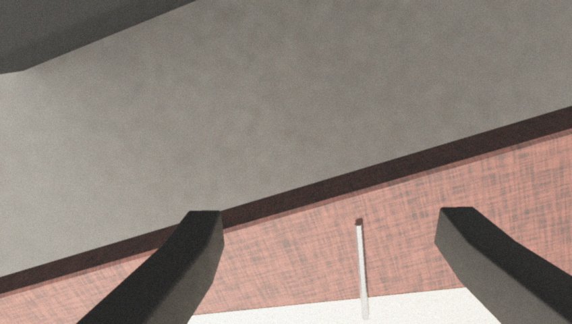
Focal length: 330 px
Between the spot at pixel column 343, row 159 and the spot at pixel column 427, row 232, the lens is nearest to the spot at pixel column 427, row 232.
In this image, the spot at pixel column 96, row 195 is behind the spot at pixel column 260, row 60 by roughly 0.17 m.
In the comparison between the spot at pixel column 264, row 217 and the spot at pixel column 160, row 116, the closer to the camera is the spot at pixel column 264, row 217.
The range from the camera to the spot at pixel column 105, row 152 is 1.02 m.
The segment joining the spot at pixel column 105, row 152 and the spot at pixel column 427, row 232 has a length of 1.06 m.
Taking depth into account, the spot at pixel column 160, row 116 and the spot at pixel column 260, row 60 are 0.34 m apart.
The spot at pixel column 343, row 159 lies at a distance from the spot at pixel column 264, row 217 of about 0.84 m.
